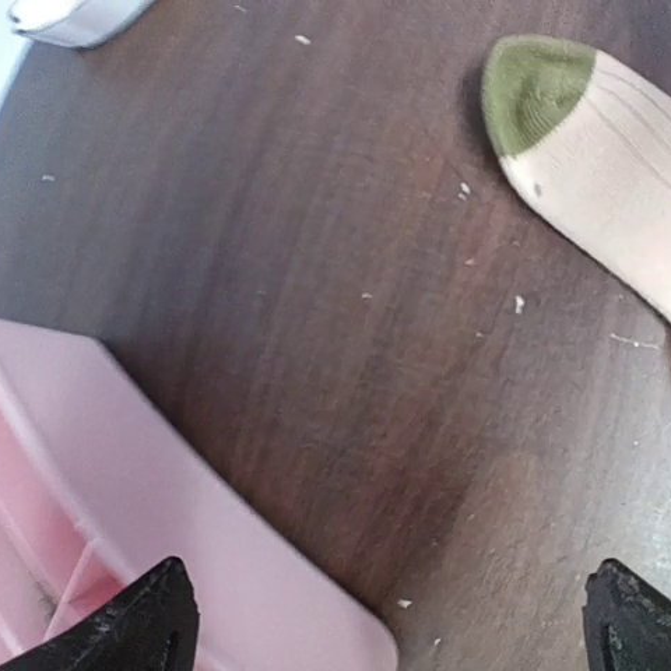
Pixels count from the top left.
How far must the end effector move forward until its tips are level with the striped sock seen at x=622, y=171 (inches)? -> 4.1 inches or so.
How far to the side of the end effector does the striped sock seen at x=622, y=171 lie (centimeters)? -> Roughly 8.7 centimeters right for the striped sock seen at x=622, y=171.
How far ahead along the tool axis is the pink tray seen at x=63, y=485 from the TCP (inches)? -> 0.9 inches or so.
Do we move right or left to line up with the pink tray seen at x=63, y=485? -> Left.
